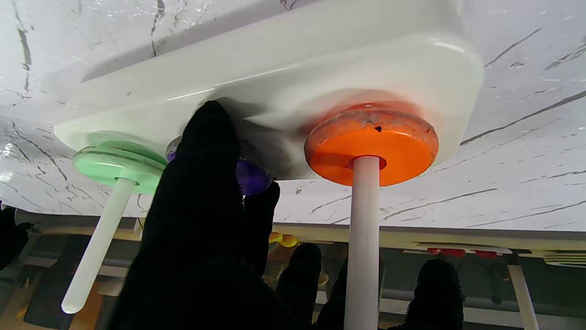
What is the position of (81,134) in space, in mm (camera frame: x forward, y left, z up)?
(137, 111, 21)

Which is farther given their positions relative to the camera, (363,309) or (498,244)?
(498,244)

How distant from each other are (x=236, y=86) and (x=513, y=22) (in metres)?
0.105

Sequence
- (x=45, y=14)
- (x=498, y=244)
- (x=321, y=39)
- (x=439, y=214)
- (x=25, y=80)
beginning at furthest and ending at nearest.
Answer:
(x=498, y=244) → (x=439, y=214) → (x=25, y=80) → (x=45, y=14) → (x=321, y=39)

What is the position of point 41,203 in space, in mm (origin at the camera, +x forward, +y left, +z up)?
(520, 510, -65)

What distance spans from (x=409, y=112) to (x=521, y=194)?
0.645 feet

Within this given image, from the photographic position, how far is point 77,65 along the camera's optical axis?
140mm

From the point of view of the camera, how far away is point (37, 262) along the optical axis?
798 millimetres

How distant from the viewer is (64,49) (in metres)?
0.131

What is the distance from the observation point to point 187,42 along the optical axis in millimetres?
117

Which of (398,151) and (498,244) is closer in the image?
(398,151)

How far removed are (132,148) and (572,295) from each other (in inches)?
28.63

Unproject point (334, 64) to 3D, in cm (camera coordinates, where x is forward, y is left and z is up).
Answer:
(7.6, -1.6, 3.3)

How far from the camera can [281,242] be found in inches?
24.54

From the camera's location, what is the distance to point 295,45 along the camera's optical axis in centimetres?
8.2

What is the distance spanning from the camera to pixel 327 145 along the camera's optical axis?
3.75 inches

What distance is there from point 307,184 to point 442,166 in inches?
4.46

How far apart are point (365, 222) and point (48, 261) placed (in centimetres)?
107.6

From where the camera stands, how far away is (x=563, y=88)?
111mm

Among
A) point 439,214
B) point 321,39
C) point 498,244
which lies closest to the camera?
point 321,39

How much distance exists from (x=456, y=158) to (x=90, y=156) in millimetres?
230

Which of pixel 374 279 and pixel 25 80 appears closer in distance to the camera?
pixel 374 279

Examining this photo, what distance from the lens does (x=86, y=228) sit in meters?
0.786
